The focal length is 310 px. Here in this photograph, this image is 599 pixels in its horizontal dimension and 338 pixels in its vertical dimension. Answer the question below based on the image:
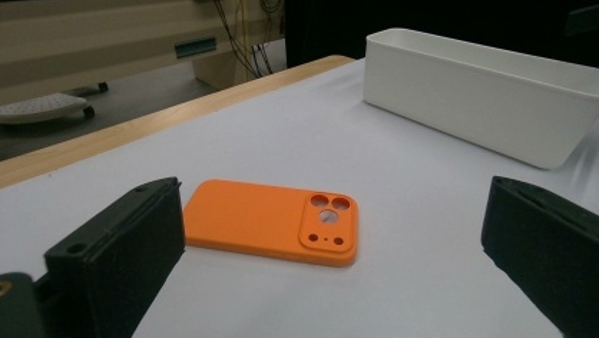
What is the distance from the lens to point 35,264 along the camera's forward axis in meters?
0.238

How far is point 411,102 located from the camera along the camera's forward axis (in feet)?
1.375

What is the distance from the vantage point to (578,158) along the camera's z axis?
1.220 ft

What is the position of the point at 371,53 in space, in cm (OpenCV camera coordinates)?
(9.9, -15.8, 42.6)

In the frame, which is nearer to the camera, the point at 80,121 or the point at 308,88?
the point at 308,88

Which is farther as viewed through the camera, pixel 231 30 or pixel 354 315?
pixel 231 30

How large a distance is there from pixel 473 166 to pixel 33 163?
0.515 m

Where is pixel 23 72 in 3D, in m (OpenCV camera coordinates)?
(-0.959, -0.337, 1.075)

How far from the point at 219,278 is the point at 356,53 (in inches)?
45.76

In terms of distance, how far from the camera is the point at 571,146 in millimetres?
322

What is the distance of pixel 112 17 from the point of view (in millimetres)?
1182

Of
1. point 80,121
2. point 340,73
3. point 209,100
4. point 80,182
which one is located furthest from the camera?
point 80,121

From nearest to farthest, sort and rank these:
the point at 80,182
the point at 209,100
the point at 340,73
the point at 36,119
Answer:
the point at 80,182
the point at 209,100
the point at 340,73
the point at 36,119

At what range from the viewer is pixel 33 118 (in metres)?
1.483

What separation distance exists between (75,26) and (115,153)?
1089 mm

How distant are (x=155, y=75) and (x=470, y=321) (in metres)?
2.354

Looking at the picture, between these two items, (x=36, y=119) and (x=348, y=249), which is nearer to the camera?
(x=348, y=249)

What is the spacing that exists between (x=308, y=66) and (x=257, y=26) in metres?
1.126

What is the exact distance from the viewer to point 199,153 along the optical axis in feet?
1.183

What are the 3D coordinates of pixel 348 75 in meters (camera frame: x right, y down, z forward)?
(0.091, -0.174, 0.575)

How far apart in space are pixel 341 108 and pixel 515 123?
0.714ft

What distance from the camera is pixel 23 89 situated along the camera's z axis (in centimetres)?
109.7

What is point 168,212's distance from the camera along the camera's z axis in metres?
0.081
